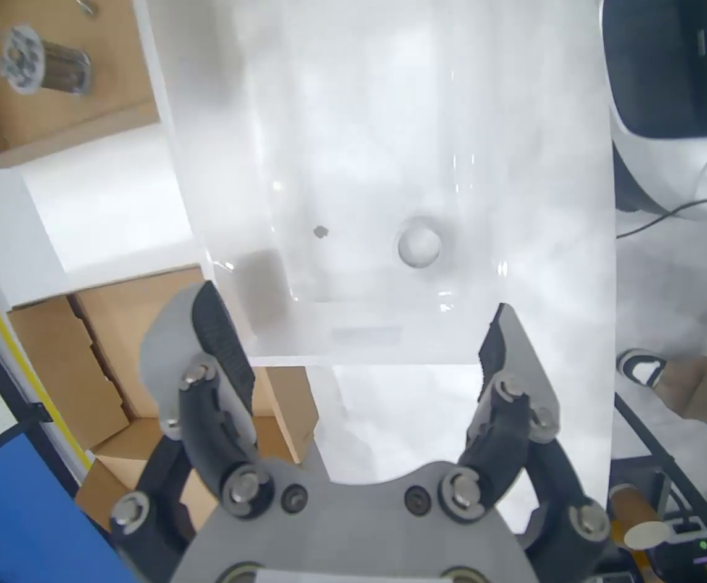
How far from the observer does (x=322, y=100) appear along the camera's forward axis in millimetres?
241

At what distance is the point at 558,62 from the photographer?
8.14 inches

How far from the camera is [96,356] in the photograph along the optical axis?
0.361m

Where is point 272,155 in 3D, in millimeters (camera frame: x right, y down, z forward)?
(-72, -122, 260)

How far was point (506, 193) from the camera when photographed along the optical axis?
24.0 centimetres

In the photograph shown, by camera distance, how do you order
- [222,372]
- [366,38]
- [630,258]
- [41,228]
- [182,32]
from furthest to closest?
1. [630,258]
2. [41,228]
3. [366,38]
4. [182,32]
5. [222,372]

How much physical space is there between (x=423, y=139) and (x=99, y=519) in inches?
22.89

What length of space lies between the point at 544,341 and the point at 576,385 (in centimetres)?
5.7

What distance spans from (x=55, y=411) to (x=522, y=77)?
0.626m

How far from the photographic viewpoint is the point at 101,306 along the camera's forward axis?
328 mm

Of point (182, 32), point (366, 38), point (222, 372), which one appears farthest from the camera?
point (366, 38)

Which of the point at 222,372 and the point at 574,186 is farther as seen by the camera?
the point at 574,186

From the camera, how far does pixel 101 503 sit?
345 mm

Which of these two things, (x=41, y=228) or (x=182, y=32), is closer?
(x=182, y=32)

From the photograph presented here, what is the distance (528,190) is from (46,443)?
2082 mm

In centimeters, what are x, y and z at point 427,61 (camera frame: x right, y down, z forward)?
(5.6, -17.5, 22.2)

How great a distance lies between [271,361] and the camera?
0.704 feet

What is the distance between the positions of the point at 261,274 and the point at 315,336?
3.11 inches

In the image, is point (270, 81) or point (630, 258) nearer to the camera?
point (270, 81)

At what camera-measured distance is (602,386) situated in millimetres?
273

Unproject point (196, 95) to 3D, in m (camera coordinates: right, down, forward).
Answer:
(-0.115, -0.144, 0.207)

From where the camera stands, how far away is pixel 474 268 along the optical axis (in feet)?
0.858

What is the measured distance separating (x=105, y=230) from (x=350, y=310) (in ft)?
0.932
